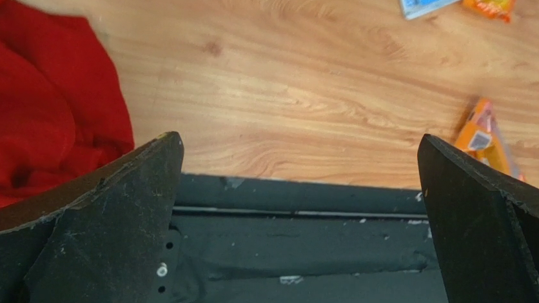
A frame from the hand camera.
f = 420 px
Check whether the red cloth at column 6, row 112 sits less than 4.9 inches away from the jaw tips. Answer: Nope.
